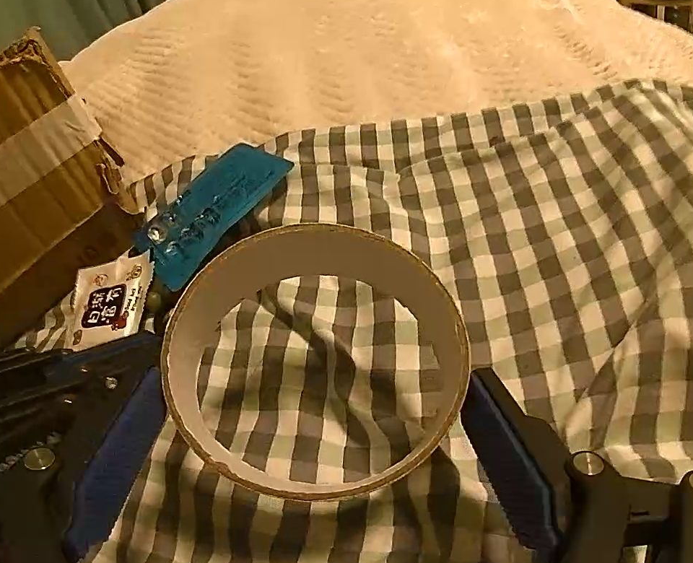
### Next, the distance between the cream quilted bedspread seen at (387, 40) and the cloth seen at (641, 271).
About 276 mm.

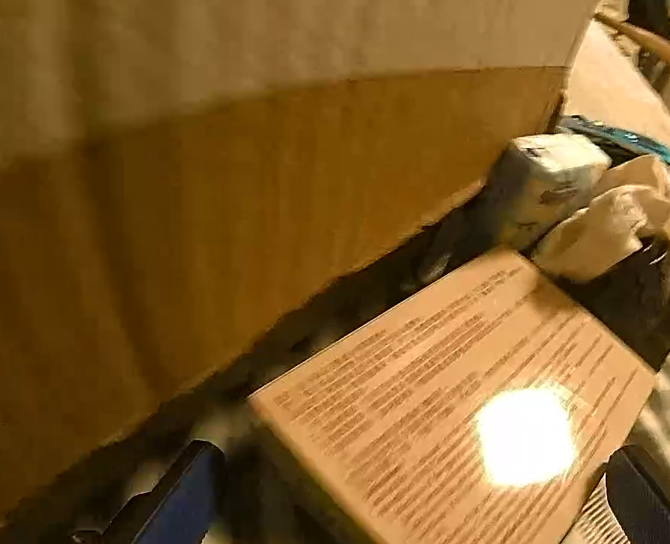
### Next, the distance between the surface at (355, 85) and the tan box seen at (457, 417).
About 69 mm.

